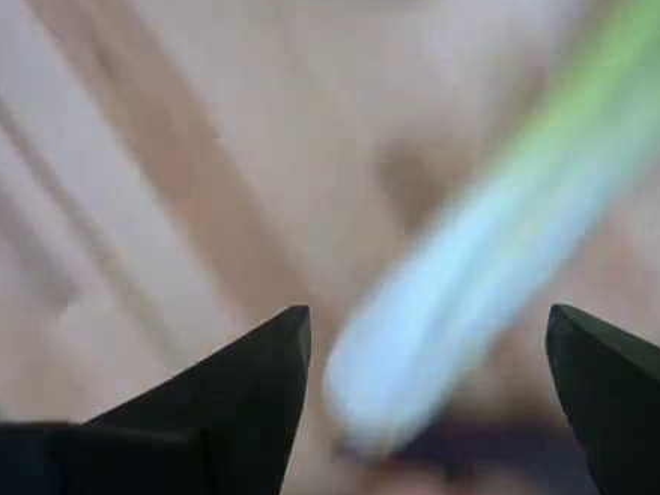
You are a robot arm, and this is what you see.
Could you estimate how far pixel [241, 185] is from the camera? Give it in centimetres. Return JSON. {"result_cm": 22}
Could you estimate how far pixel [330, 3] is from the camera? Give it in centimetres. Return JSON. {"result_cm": 20}
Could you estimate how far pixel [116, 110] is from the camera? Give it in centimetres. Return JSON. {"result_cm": 23}
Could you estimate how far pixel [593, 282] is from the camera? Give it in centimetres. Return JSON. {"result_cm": 21}
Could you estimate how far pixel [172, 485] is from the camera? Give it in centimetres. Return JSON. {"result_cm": 6}
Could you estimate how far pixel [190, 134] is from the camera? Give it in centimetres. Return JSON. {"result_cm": 22}
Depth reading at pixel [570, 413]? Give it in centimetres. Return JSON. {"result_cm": 9}
